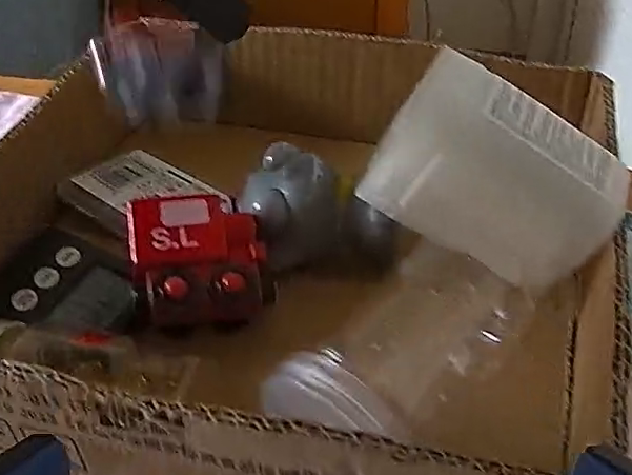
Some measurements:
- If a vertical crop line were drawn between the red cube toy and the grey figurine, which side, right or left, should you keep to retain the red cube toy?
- Left
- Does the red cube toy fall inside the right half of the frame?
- No
